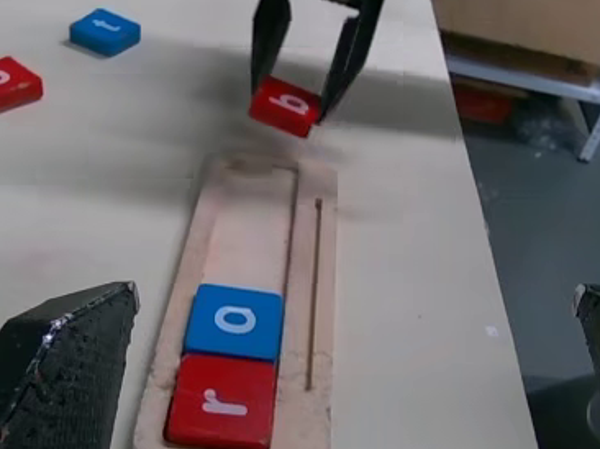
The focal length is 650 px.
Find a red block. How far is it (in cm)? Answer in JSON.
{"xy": [223, 400], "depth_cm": 21.4}
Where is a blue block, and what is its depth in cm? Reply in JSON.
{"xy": [235, 322], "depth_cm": 23.7}
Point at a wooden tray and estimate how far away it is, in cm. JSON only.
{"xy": [263, 220], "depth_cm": 29.4}
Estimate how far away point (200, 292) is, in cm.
24.5
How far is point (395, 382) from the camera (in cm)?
24.3
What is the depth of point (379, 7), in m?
0.308
